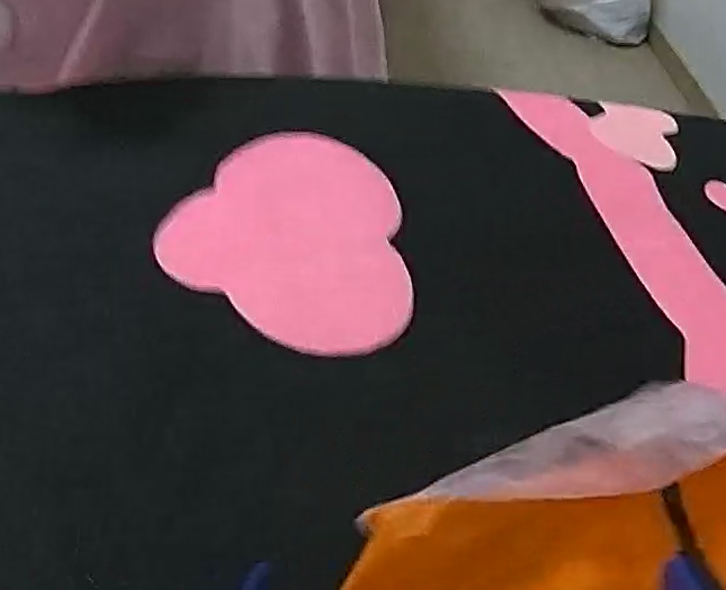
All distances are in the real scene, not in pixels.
The vector from the spot at (x=286, y=404) to the spot at (x=134, y=572) has a length of 0.052 metres.
The vector from the spot at (x=449, y=48) to the spot at (x=81, y=1) has a length of 1.252 metres.
The vector from the spot at (x=393, y=548) to the spot at (x=278, y=260) has a length of 0.110 metres.
Of the spot at (x=286, y=404) and the spot at (x=393, y=548), the one sitting further away is the spot at (x=286, y=404).
The camera sees the spot at (x=81, y=1) at a depth of 0.259 metres.
